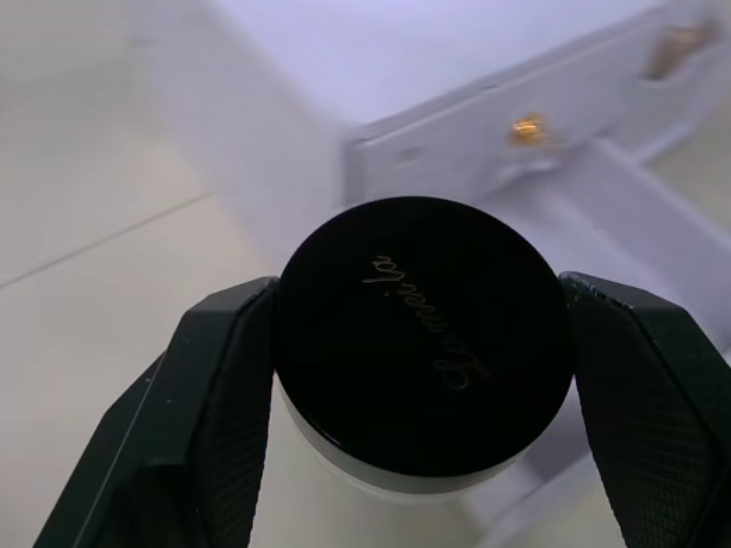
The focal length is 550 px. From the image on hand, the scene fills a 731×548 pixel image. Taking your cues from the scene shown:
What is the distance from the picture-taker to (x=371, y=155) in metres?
0.167

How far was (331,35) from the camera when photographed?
20.6cm

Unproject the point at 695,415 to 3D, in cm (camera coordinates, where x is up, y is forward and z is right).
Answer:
(-1.5, 5.9, 3.6)

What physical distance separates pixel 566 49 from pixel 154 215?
0.224 m

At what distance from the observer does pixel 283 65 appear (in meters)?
0.189

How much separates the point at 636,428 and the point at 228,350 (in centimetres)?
5.3

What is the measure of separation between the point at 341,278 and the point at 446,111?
105 millimetres

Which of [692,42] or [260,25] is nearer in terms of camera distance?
[260,25]

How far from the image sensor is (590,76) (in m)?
0.217

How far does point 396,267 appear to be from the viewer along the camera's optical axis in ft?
0.306

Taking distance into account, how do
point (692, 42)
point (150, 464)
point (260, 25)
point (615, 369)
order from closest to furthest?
1. point (150, 464)
2. point (615, 369)
3. point (260, 25)
4. point (692, 42)

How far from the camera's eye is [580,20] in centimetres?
21.5

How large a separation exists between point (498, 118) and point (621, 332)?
137mm

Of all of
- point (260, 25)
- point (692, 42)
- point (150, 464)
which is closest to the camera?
point (150, 464)

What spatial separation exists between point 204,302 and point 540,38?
179 mm

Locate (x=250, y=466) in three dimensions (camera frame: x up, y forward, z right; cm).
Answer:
(-2.7, 7.9, -1.6)

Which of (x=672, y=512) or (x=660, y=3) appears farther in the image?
(x=660, y=3)

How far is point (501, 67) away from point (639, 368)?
148 millimetres

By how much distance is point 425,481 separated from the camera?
0.259 ft

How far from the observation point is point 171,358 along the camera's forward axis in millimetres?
68

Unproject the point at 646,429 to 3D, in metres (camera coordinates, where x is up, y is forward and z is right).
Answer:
(-0.019, 0.069, 0.035)

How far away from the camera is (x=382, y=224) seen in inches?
3.84
